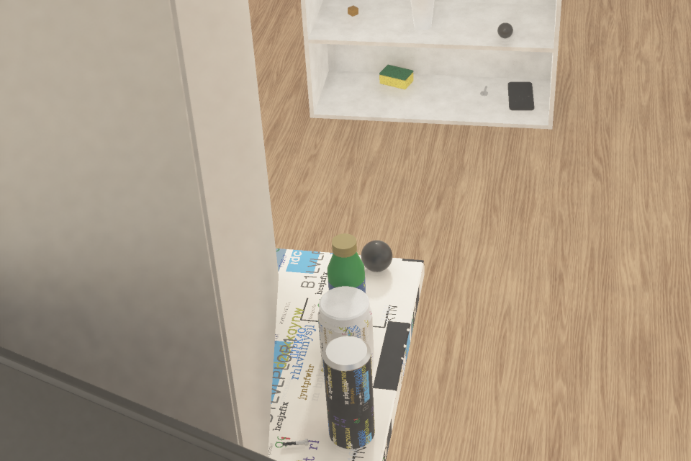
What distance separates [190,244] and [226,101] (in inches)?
7.59

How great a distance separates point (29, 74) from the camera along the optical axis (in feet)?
2.762

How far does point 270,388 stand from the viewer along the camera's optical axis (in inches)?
54.64

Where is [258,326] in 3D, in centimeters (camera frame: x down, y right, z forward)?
(10.5, -9.6, 127.8)

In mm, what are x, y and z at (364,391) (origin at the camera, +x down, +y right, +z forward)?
(176, 21, 1273)

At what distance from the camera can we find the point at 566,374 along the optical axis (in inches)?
100.13

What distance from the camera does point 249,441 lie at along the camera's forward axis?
3.770 ft

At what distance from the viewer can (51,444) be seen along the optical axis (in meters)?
0.905

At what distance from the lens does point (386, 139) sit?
130.05 inches

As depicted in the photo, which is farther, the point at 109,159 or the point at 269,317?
the point at 269,317

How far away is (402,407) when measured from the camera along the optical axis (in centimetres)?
249.2

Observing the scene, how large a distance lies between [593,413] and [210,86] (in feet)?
5.524

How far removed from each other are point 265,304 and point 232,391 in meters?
0.322

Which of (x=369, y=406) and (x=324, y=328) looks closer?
(x=369, y=406)

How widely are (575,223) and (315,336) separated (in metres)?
1.615

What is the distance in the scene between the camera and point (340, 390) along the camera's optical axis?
49.75 inches

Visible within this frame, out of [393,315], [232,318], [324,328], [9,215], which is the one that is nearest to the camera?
[9,215]
